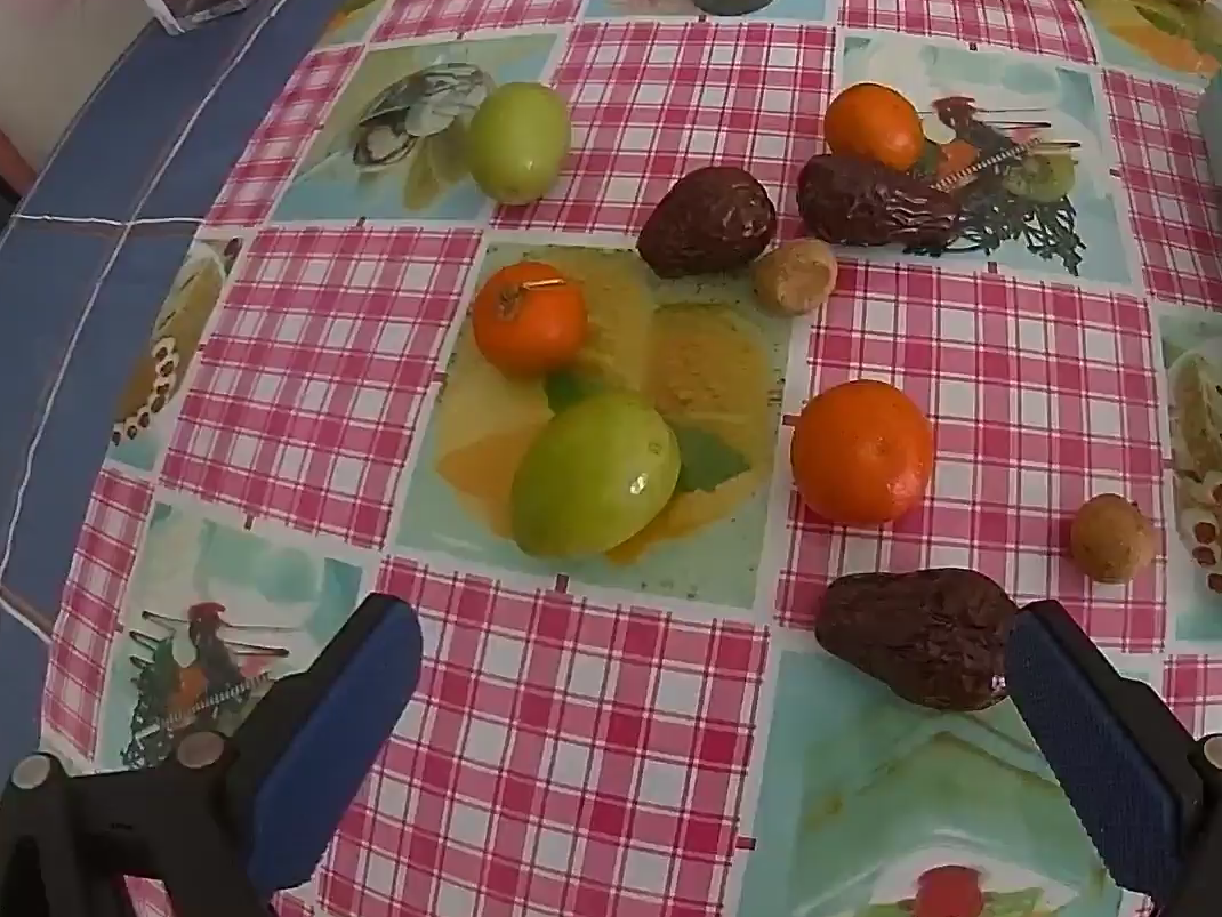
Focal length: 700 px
### Putting the green oval fruit at (602, 468) and the wrinkled dark date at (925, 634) in a lunchbox without changing their sideways order in the image, on which side does the green oval fruit at (602, 468) end up: right or left?
Left.

### For a person standing opposite the camera and facing it, which side of the green oval fruit at (602, 468) is the wrinkled dark date on from their point of view, left or right?
Left.

### Treating the image as a 2D array with row 0 at the bottom, is the wrinkled dark date in a lower-numbered row than the green oval fruit at (602, 468)?
Yes.

